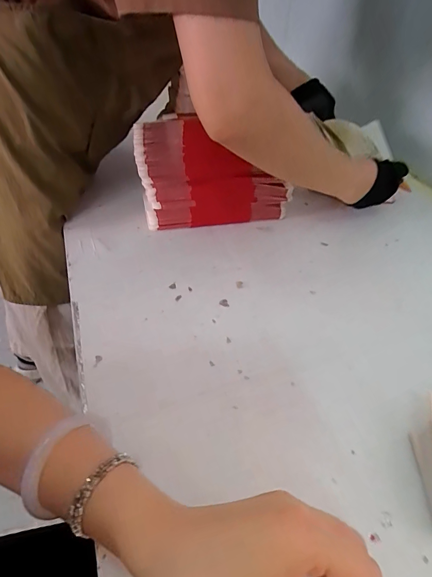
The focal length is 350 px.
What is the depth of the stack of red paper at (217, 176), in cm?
51.4
